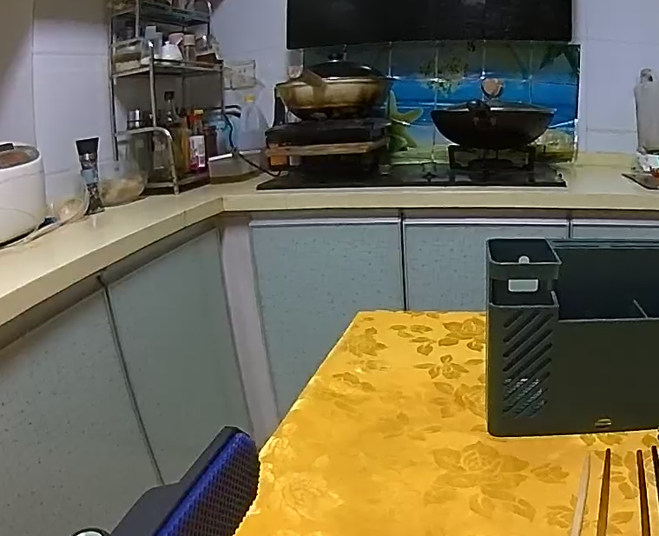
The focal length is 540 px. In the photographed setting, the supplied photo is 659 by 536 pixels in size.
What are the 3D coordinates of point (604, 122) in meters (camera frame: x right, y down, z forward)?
(0.830, -0.465, 1.462)

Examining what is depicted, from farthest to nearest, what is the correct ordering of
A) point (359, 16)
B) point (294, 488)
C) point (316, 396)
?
point (359, 16)
point (316, 396)
point (294, 488)

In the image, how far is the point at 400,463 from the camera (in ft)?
1.412

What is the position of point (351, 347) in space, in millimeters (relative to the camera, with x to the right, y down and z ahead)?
(26, 99, 664)

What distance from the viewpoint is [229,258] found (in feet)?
4.303

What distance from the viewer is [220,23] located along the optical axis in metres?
1.713

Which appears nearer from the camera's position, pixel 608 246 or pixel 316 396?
pixel 608 246

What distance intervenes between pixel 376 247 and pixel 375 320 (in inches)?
18.31

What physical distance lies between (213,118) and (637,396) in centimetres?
154.4

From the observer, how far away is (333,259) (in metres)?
1.231

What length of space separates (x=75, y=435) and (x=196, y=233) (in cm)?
54.8

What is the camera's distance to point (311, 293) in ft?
4.182

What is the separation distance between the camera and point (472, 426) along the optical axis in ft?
1.537

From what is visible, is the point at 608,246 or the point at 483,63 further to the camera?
the point at 483,63

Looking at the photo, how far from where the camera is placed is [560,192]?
1.048 m

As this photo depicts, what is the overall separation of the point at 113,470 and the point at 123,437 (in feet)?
0.218

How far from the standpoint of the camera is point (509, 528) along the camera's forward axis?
0.333m

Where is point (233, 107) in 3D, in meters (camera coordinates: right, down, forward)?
(-0.344, -0.538, 1.763)

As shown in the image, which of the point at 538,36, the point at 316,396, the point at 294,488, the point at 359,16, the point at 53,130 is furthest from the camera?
the point at 359,16

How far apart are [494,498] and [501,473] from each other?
31 millimetres

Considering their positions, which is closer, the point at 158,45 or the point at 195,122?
the point at 158,45

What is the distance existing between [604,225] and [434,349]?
0.636 m

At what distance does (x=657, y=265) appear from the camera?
405 millimetres
